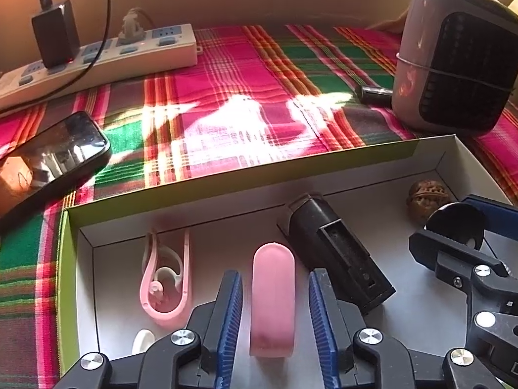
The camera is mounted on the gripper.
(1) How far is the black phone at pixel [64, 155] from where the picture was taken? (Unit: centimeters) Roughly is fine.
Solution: about 18 cm
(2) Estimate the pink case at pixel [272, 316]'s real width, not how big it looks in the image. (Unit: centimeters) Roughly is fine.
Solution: about 2 cm
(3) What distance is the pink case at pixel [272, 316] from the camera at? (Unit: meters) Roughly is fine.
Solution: about 0.11 m
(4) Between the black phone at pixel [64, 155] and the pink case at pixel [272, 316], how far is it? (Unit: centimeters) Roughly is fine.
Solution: about 18 cm
